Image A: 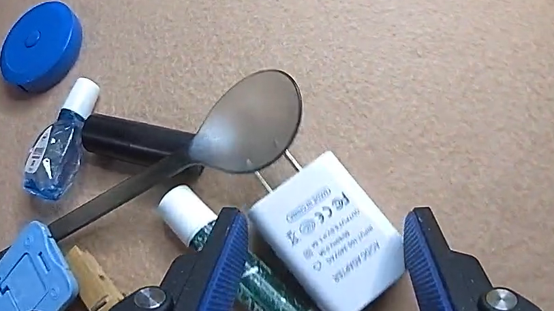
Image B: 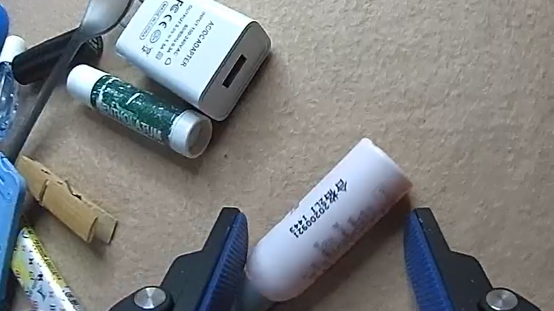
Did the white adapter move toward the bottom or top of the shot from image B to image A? Bottom
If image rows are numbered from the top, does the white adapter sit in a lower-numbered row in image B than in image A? Yes
